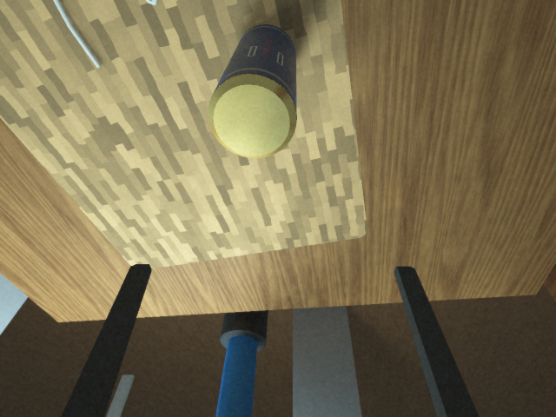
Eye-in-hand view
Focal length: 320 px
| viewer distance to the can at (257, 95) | 6.9 inches. |
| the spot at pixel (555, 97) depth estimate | 11.9 inches. |
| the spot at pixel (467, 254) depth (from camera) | 17.7 inches. |
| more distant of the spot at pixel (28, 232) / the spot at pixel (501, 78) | The spot at pixel (28, 232). |
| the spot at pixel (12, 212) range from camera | 16.9 inches. |
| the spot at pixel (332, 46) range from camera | 11.0 inches. |
